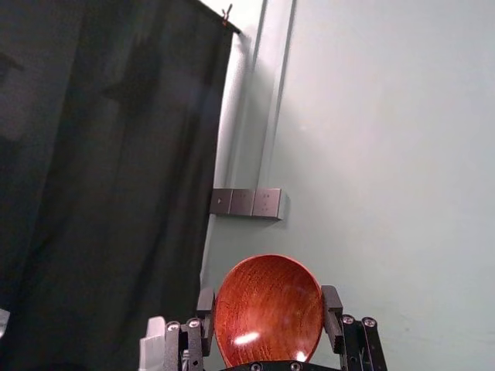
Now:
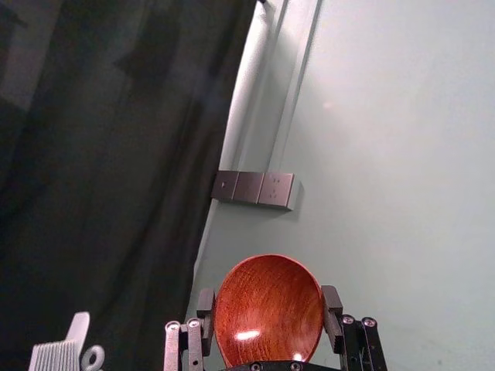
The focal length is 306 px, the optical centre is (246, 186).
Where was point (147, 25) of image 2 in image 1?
[141, 68]
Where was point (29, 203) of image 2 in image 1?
[55, 236]
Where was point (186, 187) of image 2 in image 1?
[186, 206]
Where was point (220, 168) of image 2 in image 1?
[215, 187]
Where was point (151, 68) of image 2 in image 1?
[147, 105]
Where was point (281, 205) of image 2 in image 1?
[272, 216]
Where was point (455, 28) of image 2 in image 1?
[401, 61]
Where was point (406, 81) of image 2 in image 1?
[366, 106]
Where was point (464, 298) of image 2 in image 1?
[423, 280]
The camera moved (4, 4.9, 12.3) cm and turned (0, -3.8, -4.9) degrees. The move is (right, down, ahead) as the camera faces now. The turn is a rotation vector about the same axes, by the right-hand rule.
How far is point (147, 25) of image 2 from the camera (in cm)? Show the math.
In image 1: (141, 68)
Lens distortion: small
With the camera's turn undone = (141, 68) rotated by (0, 3.8, 4.9) degrees = (173, 63)
Shift in y = 63 - 25 = 38 px
Pixels from centre = 63 - 186 = -123 px
Depth = (focal length · move down - pixels from centre · move ahead) / shift = (306 · 4.9 - (-123) · 12.3) / 38 = (1499.4 - (-1512.9)) / 38 = 3012.3 / 38 = 79.3 cm
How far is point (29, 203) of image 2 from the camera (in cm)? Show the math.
In image 1: (55, 236)
Lens distortion: small
With the camera's turn undone = (55, 236) rotated by (0, 3.8, 4.9) degrees = (79, 219)
Shift in x = 79 - 29 = 50 px
Pixels from centre = 79 - 246 = -167 px
Depth = (focal length · move right - pixels from centre · move ahead) / shift = (306 · 4 - (-167) · 12.3) / 50 = (1224 - (-2054.1)) / 50 = 3278.1 / 50 = 65.6 cm
